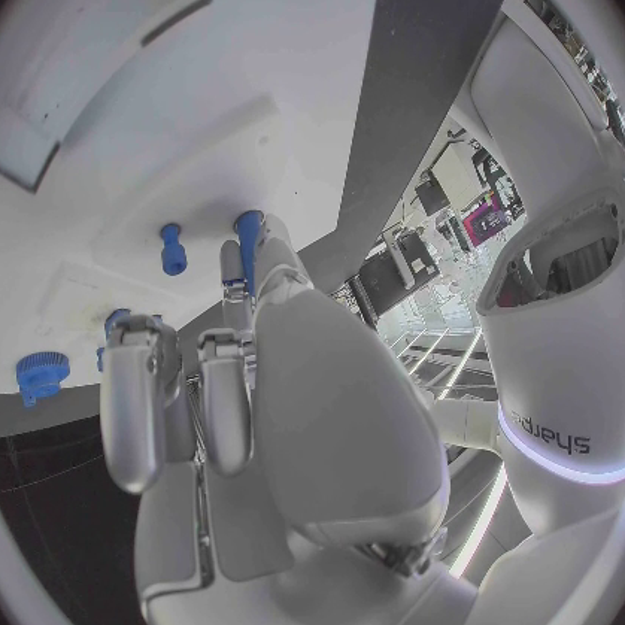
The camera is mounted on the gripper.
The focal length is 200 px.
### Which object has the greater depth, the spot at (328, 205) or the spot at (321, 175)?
spot at (328, 205)

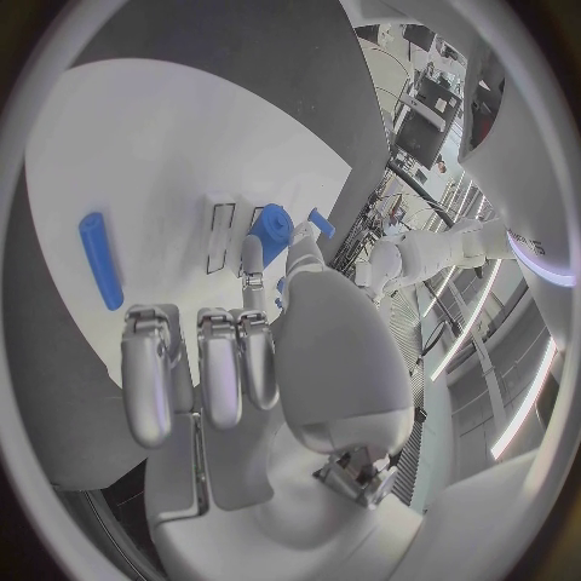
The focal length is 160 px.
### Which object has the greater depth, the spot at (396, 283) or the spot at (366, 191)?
spot at (366, 191)

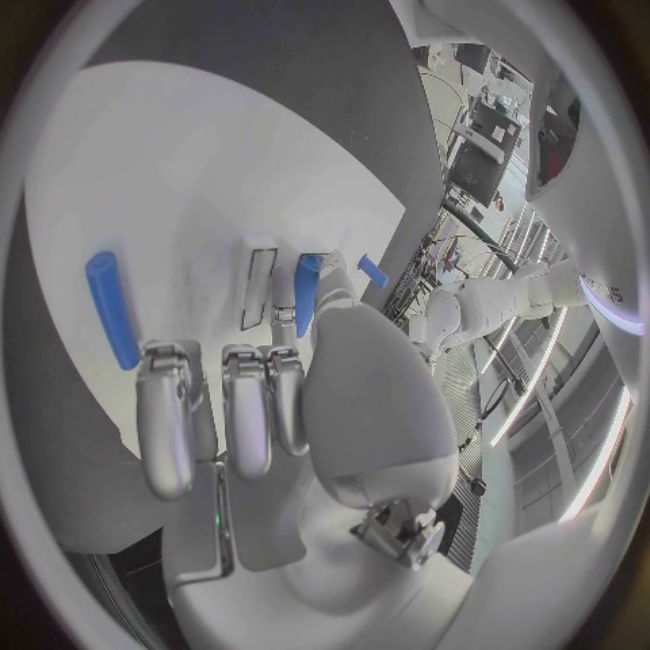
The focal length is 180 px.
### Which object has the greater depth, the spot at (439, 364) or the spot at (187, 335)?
spot at (439, 364)

